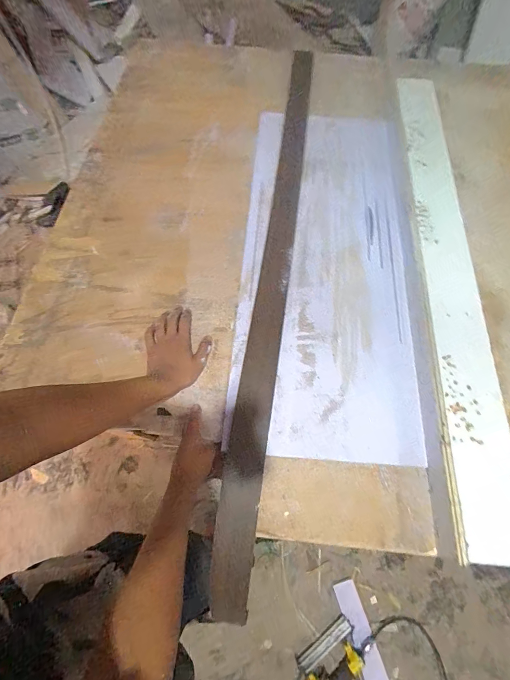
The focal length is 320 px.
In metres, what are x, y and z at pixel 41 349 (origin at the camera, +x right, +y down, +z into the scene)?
(-0.403, 0.017, 0.620)

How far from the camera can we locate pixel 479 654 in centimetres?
103.5

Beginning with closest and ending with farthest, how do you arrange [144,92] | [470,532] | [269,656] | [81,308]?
[470,532]
[81,308]
[144,92]
[269,656]

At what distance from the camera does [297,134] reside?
0.838 m

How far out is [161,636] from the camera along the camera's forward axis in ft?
1.083

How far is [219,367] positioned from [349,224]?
456 mm

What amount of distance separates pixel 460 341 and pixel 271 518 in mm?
473

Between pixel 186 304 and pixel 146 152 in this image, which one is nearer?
pixel 186 304

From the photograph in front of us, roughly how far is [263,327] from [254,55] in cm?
93.4

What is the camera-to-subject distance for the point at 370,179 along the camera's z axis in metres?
0.797

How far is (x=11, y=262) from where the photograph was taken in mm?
1554

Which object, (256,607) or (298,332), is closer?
(298,332)

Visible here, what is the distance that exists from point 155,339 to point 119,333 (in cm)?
7.8

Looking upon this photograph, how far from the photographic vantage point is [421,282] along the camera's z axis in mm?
654

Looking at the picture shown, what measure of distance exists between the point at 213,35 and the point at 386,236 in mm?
2374

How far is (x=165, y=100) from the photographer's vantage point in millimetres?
913

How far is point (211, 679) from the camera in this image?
1.023 meters

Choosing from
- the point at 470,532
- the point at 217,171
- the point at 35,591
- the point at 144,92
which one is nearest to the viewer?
the point at 35,591

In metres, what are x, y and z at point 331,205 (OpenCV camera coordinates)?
(0.185, -0.325, 0.785)

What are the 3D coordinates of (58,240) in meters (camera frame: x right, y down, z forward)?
(-0.431, -0.218, 0.724)

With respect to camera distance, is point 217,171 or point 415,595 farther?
point 415,595

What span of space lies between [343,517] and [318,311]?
371 millimetres

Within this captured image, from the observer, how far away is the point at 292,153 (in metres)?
0.823
